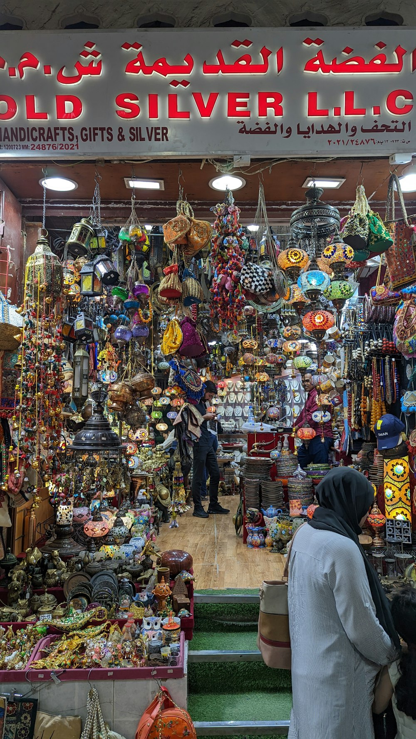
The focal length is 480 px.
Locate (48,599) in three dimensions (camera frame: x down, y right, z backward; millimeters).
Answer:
(1393, -966, -2902)

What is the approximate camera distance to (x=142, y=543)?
3619 mm

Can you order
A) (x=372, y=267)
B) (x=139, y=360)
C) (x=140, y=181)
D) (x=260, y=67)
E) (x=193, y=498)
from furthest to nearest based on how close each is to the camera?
(x=193, y=498), (x=372, y=267), (x=139, y=360), (x=140, y=181), (x=260, y=67)

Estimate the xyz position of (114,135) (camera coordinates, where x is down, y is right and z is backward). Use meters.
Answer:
(-0.86, -0.34, -1.77)

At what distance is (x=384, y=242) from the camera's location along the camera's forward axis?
264 cm

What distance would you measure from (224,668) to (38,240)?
291cm

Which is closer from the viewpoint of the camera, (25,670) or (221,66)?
(221,66)

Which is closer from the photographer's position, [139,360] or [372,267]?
[139,360]

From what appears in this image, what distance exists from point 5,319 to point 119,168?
43.0 inches

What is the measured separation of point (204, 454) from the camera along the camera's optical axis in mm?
6242

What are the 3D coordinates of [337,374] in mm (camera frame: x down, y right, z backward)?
(53, 1432, -5328)

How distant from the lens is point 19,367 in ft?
9.31

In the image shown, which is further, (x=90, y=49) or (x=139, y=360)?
(x=139, y=360)

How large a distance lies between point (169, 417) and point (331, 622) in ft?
14.1

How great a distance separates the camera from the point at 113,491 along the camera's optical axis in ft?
12.4

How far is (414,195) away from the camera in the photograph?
3.16 m

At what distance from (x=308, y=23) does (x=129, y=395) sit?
2370 mm

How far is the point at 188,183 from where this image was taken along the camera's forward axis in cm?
302

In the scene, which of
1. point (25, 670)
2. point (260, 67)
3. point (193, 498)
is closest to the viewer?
point (260, 67)

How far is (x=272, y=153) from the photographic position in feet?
5.82

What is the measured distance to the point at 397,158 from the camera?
1813mm

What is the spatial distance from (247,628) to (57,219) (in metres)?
3.51

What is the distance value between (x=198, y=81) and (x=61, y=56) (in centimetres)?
52
